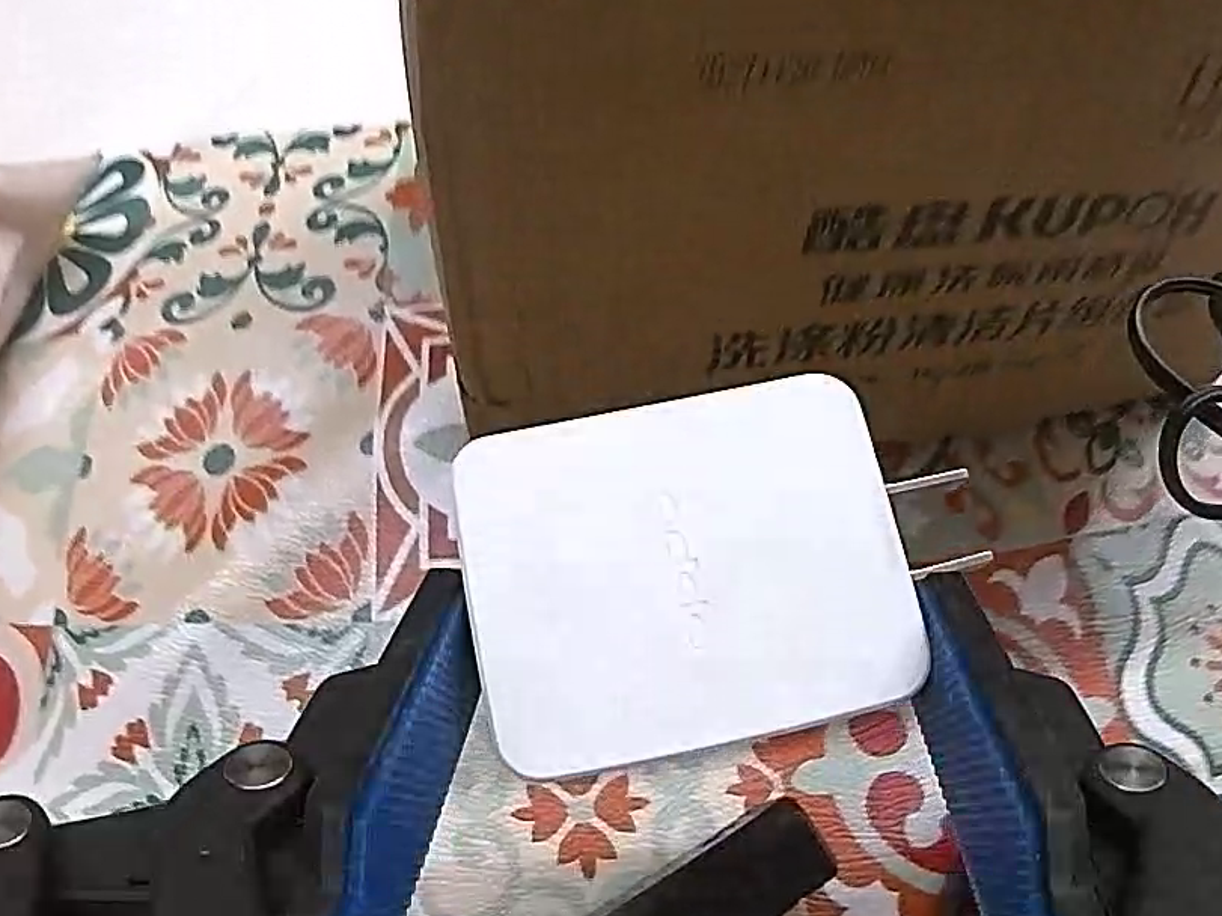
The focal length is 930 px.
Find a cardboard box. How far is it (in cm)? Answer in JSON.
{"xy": [867, 64], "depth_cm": 14.1}
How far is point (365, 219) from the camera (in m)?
0.29
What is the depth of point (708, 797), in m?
0.19
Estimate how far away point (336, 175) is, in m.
0.30
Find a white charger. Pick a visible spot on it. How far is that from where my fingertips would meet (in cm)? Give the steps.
Where the fingertips would meet: at (691, 599), depth ≈ 13.1 cm
White charger: at (683, 573), depth ≈ 10.9 cm
Ahead = object depth - fingertip depth = 10.9 - 13.1 = -2.2 cm
Right of the fingertips ≈ -0.1 cm
Down from the fingertips ≈ -0.9 cm
Total distance = √(ahead² + right² + down²) = √((-2.2)² + (-0.1)² + (-0.9)²) = 2.4 cm
